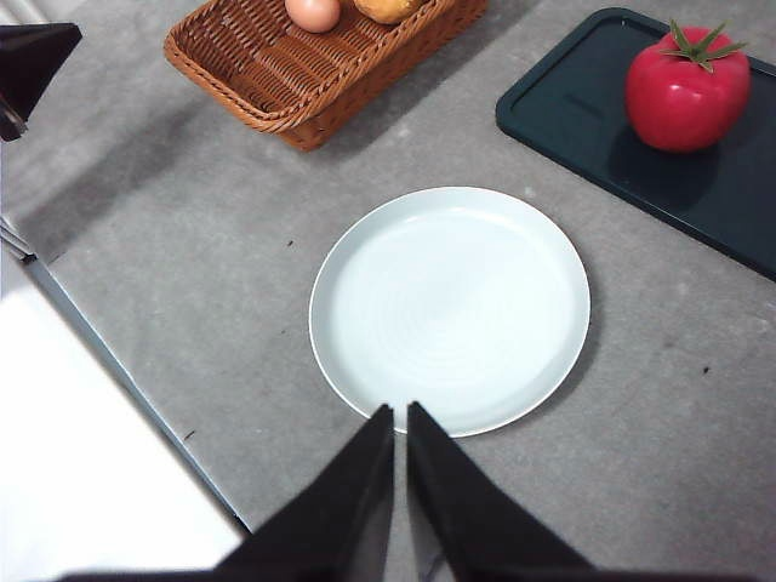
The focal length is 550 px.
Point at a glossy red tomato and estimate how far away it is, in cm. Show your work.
Position in the image: (688, 92)
Edge pixels: (647, 47), (731, 128)
Size in pixels = √((731 - 647)² + (128 - 47)²) = 117 px
Actual size ≈ 7.6 cm
Depth = focal length · actual size / size in pixels = 550 · 7.6 / 117 = 35.7 cm
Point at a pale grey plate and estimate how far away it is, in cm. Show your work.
Position in the image: (365, 352)
Edge pixels: (317, 278), (584, 339)
Size in pixels = √((584 - 317)² + (339 - 278)²) = 274 px
Actual size ≈ 18.4 cm
Depth = focal length · actual size / size in pixels = 550 · 18.4 / 274 = 36.9 cm
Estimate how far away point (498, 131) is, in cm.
44.5
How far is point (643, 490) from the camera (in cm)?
30.1
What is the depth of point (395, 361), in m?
0.36
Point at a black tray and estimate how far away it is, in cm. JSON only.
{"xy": [728, 182], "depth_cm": 37.7}
